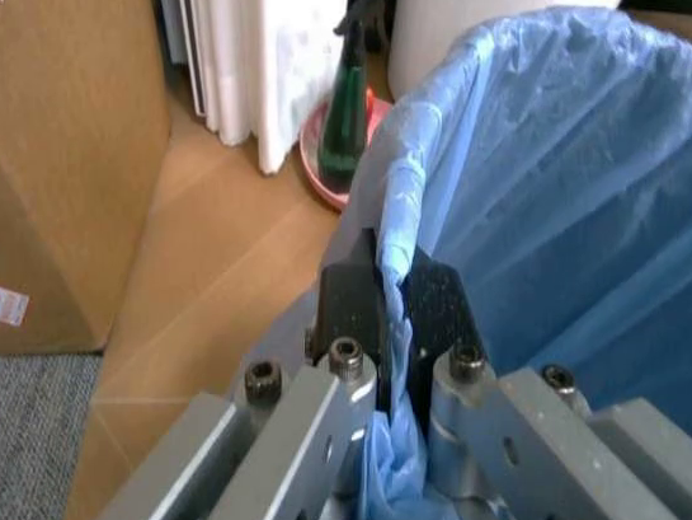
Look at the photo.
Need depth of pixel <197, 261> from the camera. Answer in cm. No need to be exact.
About 56 cm

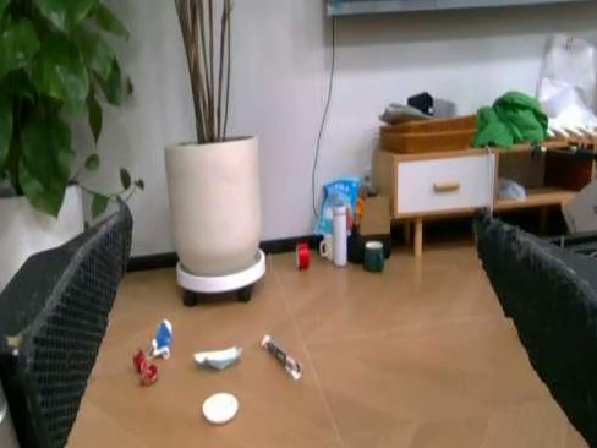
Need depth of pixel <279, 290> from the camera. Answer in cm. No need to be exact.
About 171 cm

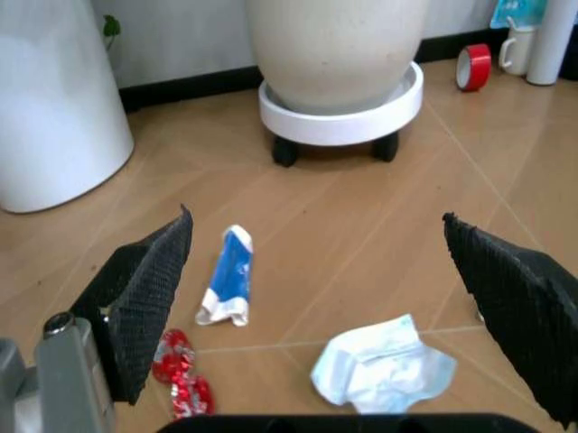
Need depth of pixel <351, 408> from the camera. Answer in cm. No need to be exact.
About 32 cm

